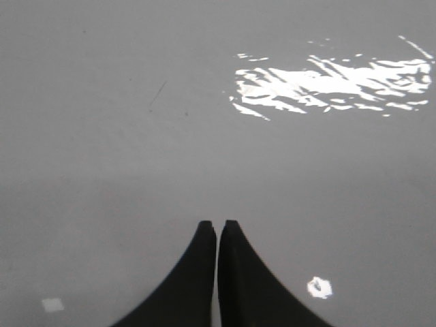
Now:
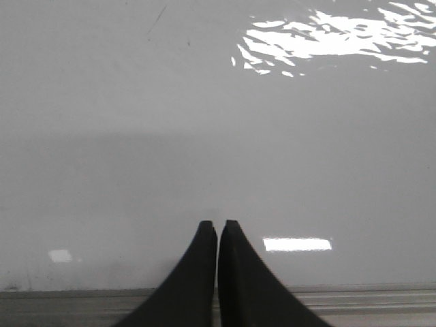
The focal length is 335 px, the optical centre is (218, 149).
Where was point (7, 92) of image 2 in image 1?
[18, 160]
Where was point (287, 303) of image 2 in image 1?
on the gripper
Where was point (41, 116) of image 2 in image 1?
[49, 183]
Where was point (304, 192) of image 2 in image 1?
[294, 252]
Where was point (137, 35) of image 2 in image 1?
[139, 108]
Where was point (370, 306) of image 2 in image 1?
out of view
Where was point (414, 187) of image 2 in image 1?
[396, 247]
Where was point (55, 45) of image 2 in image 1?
[65, 117]
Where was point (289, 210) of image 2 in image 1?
[282, 270]
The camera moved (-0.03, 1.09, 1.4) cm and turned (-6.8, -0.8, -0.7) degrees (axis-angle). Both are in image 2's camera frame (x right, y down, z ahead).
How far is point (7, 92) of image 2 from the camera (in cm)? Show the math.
Same point in image 1: (18, 160)
Lens distortion: small
With the camera's turn undone = (18, 160) rotated by (6.8, 0.8, 0.7) degrees = (24, 118)
Parallax in y = 118 - 92 = 26 px
Pixels from centre = 118 - 149 = -31 px
Depth = (focal length * move down - pixels from centre * move ahead) / parallax = (335 * 1.09 - (-31) * 1.4) / 26 = (365.15 - (-43.4)) / 26 = 408.55 / 26 = 15.7 cm
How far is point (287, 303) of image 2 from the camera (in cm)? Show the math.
Same point in image 1: it moves with the camera, so can't triangulate
Depth by eye ≈ 6.9 cm
